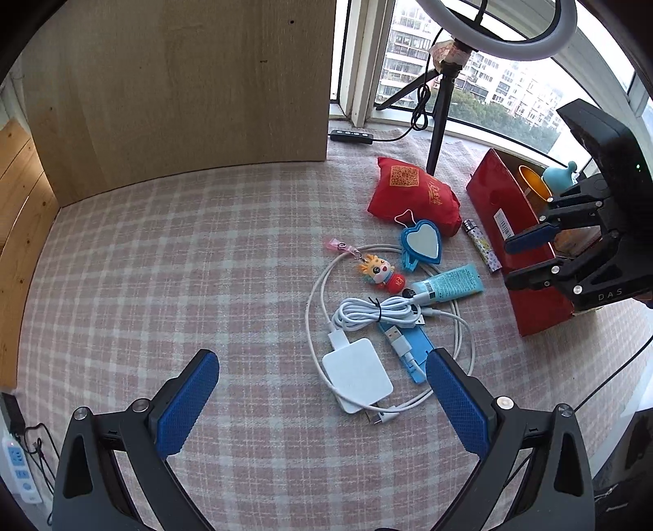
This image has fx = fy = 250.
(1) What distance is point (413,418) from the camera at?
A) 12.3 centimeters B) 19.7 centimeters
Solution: B
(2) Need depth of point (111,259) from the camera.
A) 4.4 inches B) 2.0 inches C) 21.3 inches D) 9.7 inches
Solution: D
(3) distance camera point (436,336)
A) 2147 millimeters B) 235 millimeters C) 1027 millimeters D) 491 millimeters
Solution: B
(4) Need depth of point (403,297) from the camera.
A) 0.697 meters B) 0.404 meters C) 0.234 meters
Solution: C
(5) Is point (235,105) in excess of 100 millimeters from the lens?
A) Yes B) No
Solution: A
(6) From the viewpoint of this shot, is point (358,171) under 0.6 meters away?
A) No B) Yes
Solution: B
